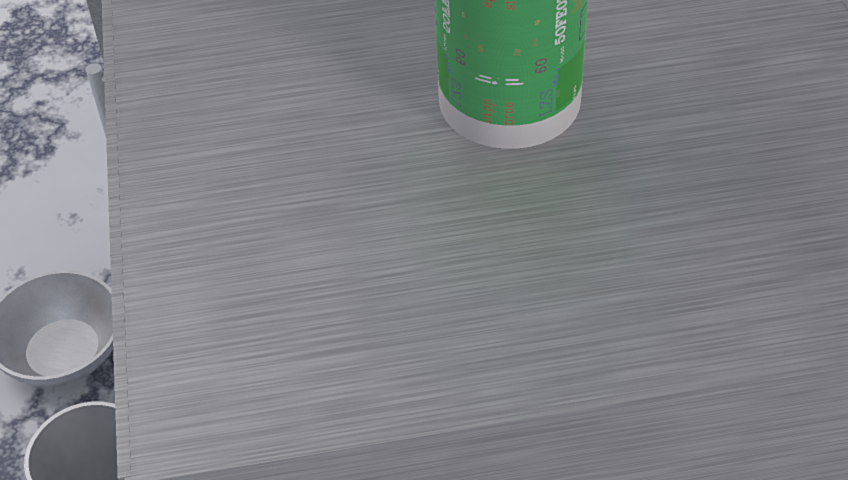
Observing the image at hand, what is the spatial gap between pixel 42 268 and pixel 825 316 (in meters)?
0.85

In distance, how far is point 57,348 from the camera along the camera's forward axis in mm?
1188

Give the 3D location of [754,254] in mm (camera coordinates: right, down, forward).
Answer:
(141, 6, 595)

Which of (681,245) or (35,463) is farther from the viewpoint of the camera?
(35,463)

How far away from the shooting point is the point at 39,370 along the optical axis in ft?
3.85

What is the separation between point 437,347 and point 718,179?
154 millimetres

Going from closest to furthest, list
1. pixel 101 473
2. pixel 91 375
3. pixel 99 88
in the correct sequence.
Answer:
pixel 99 88
pixel 101 473
pixel 91 375

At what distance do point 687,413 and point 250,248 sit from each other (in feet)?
0.65

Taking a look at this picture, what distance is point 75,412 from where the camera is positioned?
1.03 m

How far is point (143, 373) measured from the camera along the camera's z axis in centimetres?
56.6

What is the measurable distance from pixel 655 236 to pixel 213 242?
192 mm

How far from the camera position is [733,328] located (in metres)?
0.57

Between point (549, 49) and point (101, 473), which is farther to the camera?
point (101, 473)

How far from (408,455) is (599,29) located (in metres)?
0.25

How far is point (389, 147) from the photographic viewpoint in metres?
0.64

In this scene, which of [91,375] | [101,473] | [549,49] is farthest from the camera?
[91,375]

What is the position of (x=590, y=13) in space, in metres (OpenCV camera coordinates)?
(0.083, -0.113, 0.698)

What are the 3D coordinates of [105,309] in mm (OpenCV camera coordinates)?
(-272, 59, 1195)

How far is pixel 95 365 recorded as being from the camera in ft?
3.75

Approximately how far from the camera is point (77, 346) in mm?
1189

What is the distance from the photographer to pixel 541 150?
2.095 feet

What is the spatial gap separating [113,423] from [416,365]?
53.3cm
